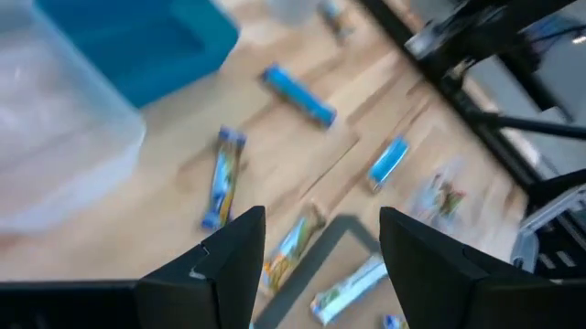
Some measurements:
<question>How far does the table at 320,274 lie from the point of view of this shot?</question>
<answer>37.7 cm</answer>
<question>Measure the straight-line distance from point 270,303 to the table at 320,274.</question>
<answer>7.5 cm</answer>
<question>What's the camera's distance to point 472,249?</question>
<answer>7.1 cm</answer>
<question>How far is point 270,303 from me, looking through this camera?</question>
<answer>33.7 cm</answer>
<question>Tell me the distance from the viewpoint to point 24,229.</question>
<answer>26.8 cm</answer>
